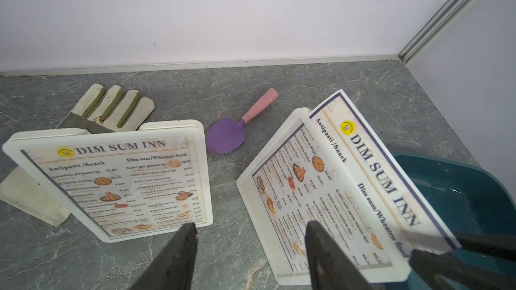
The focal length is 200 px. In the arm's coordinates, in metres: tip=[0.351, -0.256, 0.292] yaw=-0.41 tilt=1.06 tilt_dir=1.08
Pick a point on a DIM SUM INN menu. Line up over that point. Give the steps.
DIM SUM INN menu: at (116, 183)
Going straight down, the gripper lands at: (221, 253)
Offset right in the image ≈ -0.129 m
Offset up in the image ≈ 0.058 m
Image right, in the arm's axes = (cos(yaw), sin(yaw)) = (cos(-0.41), sin(-0.41)) = (0.917, -0.399)
Image up, in the arm's axes = (-sin(yaw), cos(yaw)) = (0.399, 0.917)
Move = offset right · image right + offset up · image up = -0.129 · (0.917, -0.399) + 0.058 · (0.399, 0.917) = (-0.095, 0.105) m
Goal = tip + move = (0.351, -0.256) + (-0.095, 0.105) = (0.256, -0.151) m
Distance to move = √((-0.095)² + 0.105²) = 0.142 m
Lined up before the move (within 0.02 m)? 0.142 ≥ 0.02, so no
